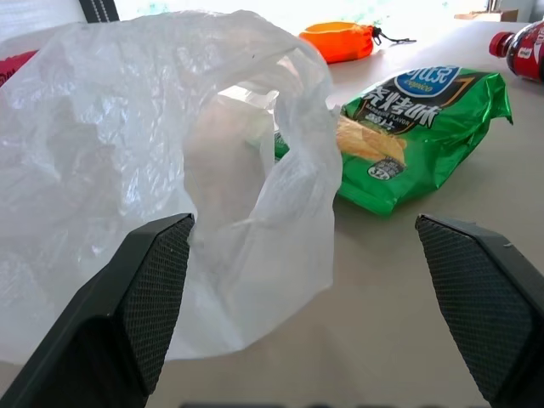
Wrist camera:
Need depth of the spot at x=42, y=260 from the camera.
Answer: 0.110 m
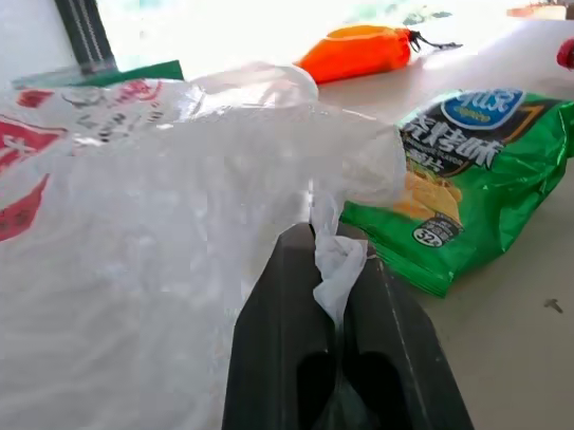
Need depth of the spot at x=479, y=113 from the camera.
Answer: 0.276 m
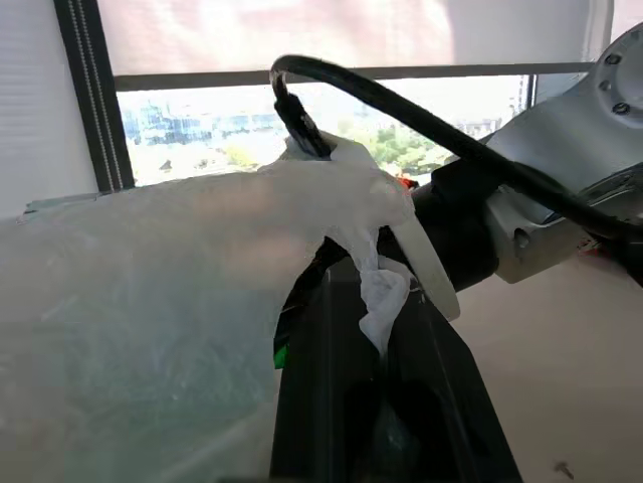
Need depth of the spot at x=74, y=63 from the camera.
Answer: 0.647 m
